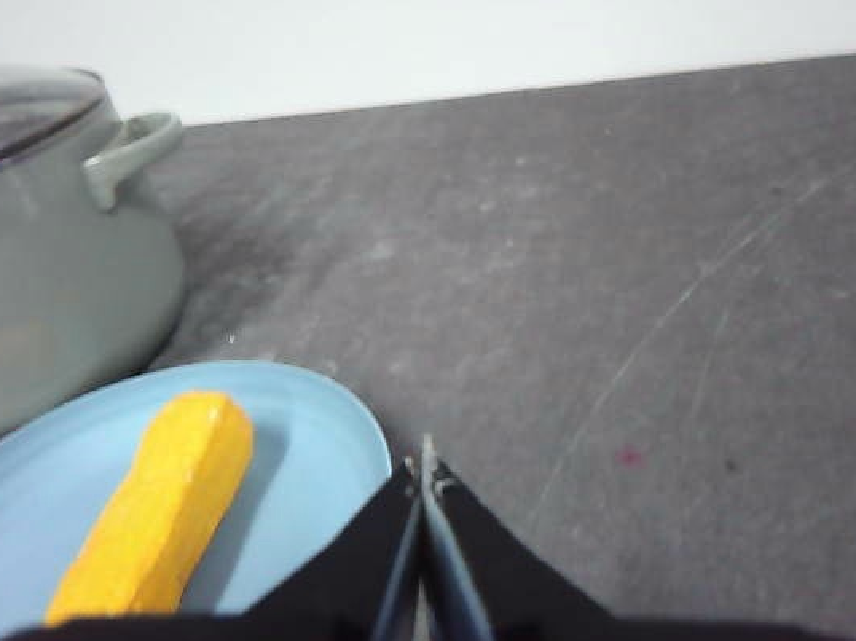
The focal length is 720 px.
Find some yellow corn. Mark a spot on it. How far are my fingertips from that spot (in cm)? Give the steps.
Where the fingertips would meet: pixel (423, 477), depth ≈ 13.4 cm
Yellow corn: pixel (147, 541), depth ≈ 24.4 cm
Ahead = object depth - fingertip depth = 24.4 - 13.4 = 11.0 cm
Right of the fingertips ≈ -9.4 cm
Down from the fingertips ≈ 4.3 cm
Distance = √(ahead² + right² + down²) = √(11.0² + (-9.4)² + 4.3²) = 15.1 cm
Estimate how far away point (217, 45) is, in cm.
76.9
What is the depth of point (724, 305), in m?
0.365
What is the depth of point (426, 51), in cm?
73.5
